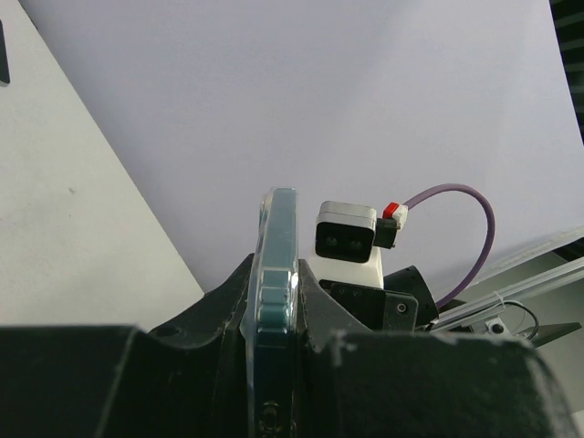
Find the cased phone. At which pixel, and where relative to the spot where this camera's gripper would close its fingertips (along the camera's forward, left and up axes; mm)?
[275,274], offset (-61, -1, 4)

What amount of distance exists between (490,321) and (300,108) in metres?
0.643

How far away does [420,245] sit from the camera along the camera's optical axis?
0.877 meters

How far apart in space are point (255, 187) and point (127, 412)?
79.4cm

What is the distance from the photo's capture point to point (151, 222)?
2.481ft

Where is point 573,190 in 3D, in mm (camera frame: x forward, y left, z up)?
(843, -674, 78)

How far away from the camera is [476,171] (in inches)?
32.48

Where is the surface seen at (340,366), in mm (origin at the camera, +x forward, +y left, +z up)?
(33, -5, -13)

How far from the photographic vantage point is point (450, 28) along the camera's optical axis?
2.410ft

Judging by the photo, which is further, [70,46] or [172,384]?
[70,46]

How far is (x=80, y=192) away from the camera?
0.601 metres

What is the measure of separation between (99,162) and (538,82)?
3.055ft

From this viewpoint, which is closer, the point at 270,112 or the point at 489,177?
the point at 270,112

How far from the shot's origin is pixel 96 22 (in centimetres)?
71.7

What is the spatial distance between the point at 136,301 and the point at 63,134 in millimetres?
320

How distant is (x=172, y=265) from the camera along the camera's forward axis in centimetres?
75.7

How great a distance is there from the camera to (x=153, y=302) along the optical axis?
0.650 meters

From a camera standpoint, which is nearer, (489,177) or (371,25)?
(371,25)
